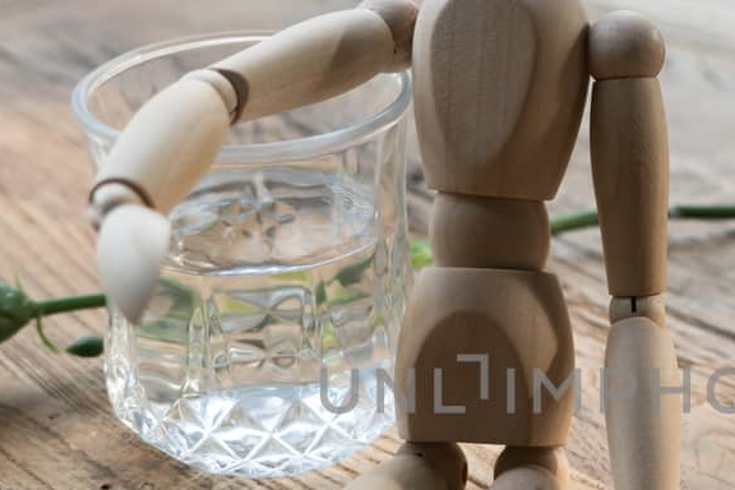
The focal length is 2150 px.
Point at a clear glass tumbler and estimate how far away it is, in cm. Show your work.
Position in the image: (267, 274)
Edge pixels: (262, 37), (262, 474)
Apparent span = 474 − 37 = 437 px
Physical span ≈ 10.6 cm
Depth = focal length × physical span ÷ apparent span = 2150 × 10.6 ÷ 437 = 52.2 cm
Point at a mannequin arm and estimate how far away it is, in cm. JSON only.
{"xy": [638, 303], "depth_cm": 48.1}
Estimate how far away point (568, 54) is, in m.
0.465
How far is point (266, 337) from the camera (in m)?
0.512
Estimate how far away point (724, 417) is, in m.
0.567
